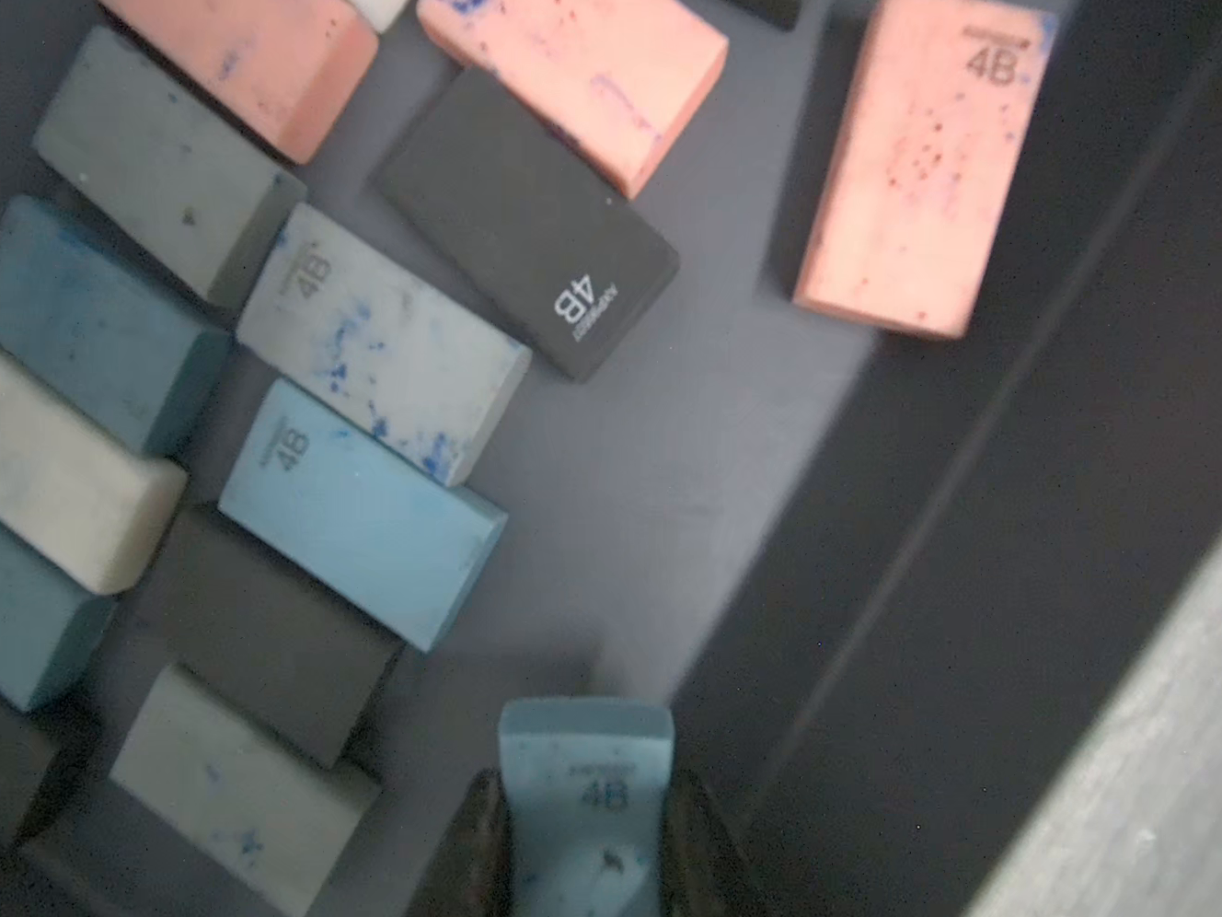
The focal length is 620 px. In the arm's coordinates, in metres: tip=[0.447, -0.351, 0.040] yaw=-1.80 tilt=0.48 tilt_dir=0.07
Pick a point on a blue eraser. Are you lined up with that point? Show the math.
Blue eraser: at (576, 886)
Going straight down, the gripper lands at: (576, 810)
Offset right in the image ≈ 0.002 m
Offset up in the image ≈ -0.004 m
Image right, in the arm's axes = (cos(yaw), sin(yaw)) = (cos(-1.80), sin(-1.80)) = (-0.227, -0.974)
Image up, in the arm's axes = (-sin(yaw), cos(yaw)) = (0.974, -0.227)
Move = offset right × image right + offset up × image up = 0.002 × (-0.227, -0.974) + (-0.004) × (0.974, -0.227) = (-0.004, -0.001) m
New position = tip + move = (0.447, -0.351) + (-0.004, -0.001) = (0.443, -0.352) m
Length of the move = √((-0.004)² + (-0.001)²) = 0.004 m
Lined up (within 0.02 m)? 0.004 < 0.02, so yes
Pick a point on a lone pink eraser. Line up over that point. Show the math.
Lone pink eraser: at (911, 160)
Going straight down, the gripper lands at: (576, 810)
Offset right in the image ≈ 0.050 m
Offset up in the image ≈ 0.093 m
Image right, in the arm's axes = (cos(yaw), sin(yaw)) = (cos(-1.80), sin(-1.80)) = (-0.227, -0.974)
Image up, in the arm's axes = (-sin(yaw), cos(yaw)) = (0.974, -0.227)
Move = offset right × image right + offset up × image up = 0.050 × (-0.227, -0.974) + 0.093 × (0.974, -0.227) = (0.079, -0.070) m
New position = tip + move = (0.447, -0.351) + (0.079, -0.070) = (0.526, -0.421) m
Length of the move = √(0.079² + (-0.070)²) = 0.106 m
Lined up before moving (within 0.02 m)? 0.106 ≥ 0.02, so no
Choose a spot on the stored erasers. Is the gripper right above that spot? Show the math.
Stored erasers: at (289, 331)
Going straight down, the gripper lands at: (576, 810)
Offset right in the image ≈ -0.048 m
Offset up in the image ≈ 0.071 m
Image right, in the arm's axes = (cos(yaw), sin(yaw)) = (cos(-1.80), sin(-1.80)) = (-0.227, -0.974)
Image up, in the arm's axes = (-sin(yaw), cos(yaw)) = (0.974, -0.227)
Move = offset right × image right + offset up × image up = -0.048 × (-0.227, -0.974) + 0.071 × (0.974, -0.227) = (0.080, 0.031) m
New position = tip + move = (0.447, -0.351) + (0.080, 0.031) = (0.527, -0.320) m
Length of the move = √(0.080² + 0.031²) = 0.086 m
Lined up (within 0.02 m)? 0.086 ≥ 0.02, so no
